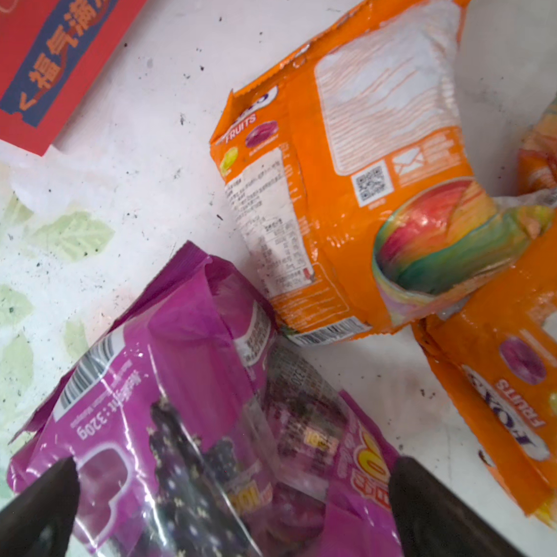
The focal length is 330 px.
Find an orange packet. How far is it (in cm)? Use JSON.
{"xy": [347, 191], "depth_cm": 12.0}
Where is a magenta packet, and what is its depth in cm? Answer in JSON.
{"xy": [205, 435], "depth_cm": 11.4}
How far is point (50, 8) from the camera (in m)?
0.153
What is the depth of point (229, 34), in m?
0.196
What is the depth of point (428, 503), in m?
0.075
